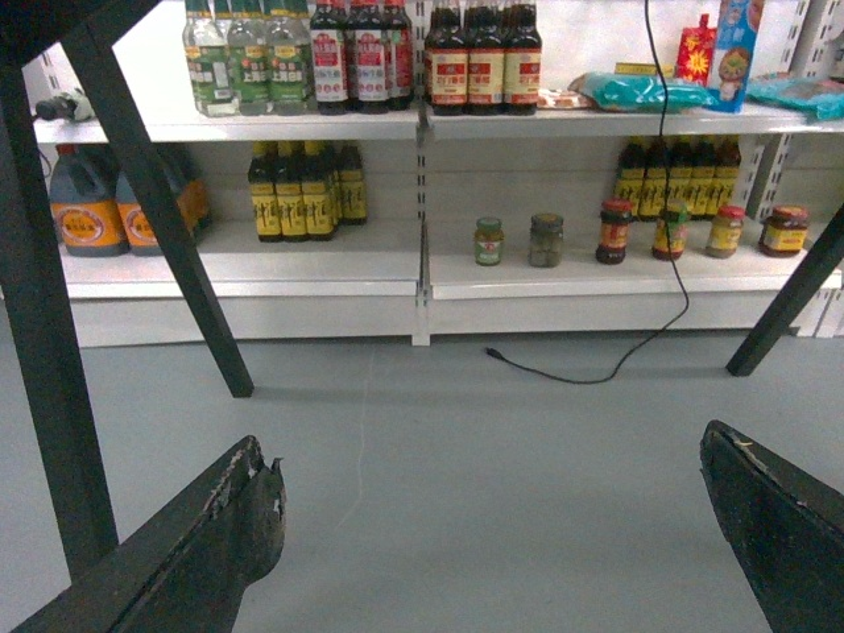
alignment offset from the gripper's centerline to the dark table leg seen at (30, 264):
left by 313 millimetres, down by 97 millimetres
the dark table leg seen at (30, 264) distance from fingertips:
444 millimetres
